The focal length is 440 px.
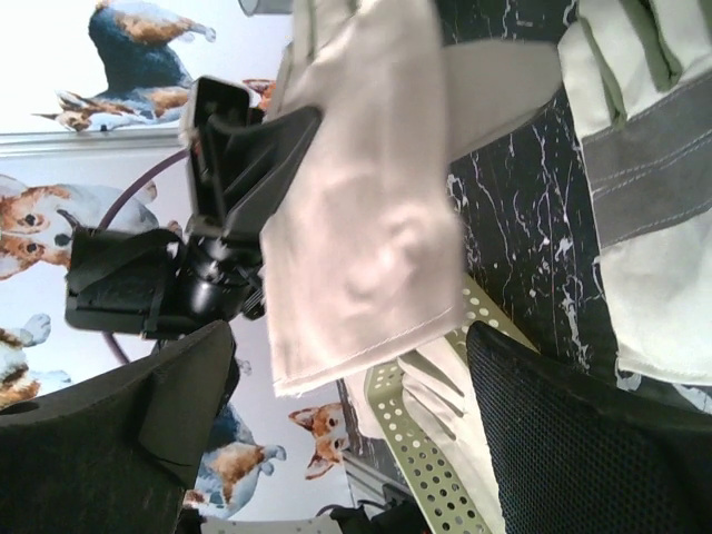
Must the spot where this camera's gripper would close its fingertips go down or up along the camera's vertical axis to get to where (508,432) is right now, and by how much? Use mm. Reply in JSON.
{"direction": "down", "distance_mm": 21}

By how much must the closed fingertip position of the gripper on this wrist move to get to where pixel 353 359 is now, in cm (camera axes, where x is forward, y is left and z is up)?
(3.0, -0.1, -1.7)

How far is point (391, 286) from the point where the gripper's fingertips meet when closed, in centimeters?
2.7

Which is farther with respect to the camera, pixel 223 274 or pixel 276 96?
pixel 223 274

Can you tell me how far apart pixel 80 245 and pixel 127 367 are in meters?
0.231

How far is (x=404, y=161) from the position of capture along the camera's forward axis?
6.60 inches

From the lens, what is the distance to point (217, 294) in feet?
1.035

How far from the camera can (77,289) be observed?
0.282 m

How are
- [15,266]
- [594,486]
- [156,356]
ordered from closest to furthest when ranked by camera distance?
[594,486], [156,356], [15,266]

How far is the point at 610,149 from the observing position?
281mm

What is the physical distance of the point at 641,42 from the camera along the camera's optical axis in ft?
0.819

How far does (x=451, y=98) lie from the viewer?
173 millimetres

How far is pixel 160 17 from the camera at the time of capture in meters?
0.610

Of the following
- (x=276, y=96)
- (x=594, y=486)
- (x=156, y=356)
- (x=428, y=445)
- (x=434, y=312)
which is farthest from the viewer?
(x=428, y=445)

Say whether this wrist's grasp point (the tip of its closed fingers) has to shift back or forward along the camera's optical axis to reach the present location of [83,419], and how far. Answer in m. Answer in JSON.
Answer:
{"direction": "back", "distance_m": 0.082}

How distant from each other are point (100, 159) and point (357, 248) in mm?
888

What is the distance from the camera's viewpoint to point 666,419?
2.56 inches

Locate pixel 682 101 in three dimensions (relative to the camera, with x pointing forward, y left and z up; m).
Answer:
(0.231, -0.175, 0.091)

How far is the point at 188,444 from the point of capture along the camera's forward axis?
0.109 m

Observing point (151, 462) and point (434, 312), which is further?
point (434, 312)

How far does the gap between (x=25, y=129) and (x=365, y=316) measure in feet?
2.995

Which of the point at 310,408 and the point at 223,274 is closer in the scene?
the point at 223,274

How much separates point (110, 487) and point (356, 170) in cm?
14.4

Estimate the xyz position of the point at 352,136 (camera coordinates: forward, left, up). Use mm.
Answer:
(189, 2, 59)

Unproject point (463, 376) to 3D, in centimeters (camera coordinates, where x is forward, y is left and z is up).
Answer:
(43.9, -10.7, -10.5)

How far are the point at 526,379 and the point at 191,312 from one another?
0.934ft
